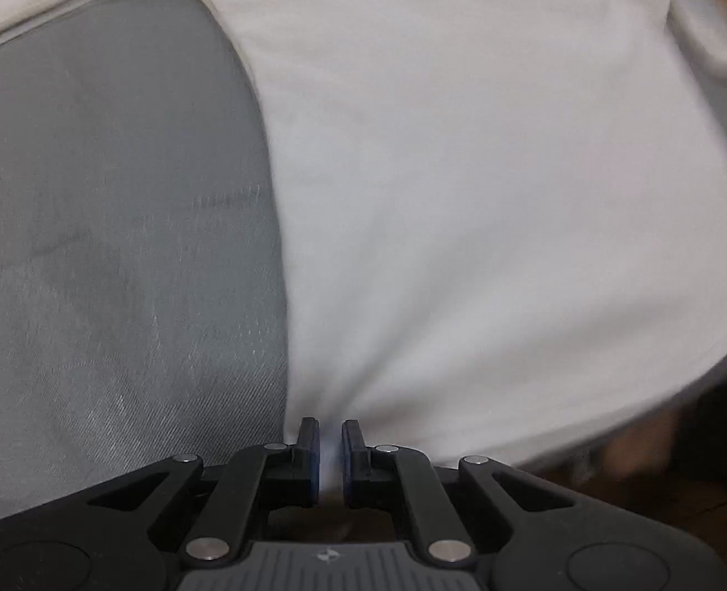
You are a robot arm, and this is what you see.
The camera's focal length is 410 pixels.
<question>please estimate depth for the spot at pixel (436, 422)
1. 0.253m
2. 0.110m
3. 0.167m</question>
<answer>3. 0.167m</answer>
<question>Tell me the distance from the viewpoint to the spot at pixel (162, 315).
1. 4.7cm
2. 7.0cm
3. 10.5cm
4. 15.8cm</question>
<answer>4. 15.8cm</answer>
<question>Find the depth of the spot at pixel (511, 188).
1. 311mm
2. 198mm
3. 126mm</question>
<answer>2. 198mm</answer>
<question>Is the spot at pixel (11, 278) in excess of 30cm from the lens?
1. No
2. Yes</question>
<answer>1. No</answer>
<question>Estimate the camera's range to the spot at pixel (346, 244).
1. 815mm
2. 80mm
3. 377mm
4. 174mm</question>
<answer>4. 174mm</answer>
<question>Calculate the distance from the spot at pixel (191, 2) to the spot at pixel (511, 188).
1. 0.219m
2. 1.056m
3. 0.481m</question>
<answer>1. 0.219m</answer>
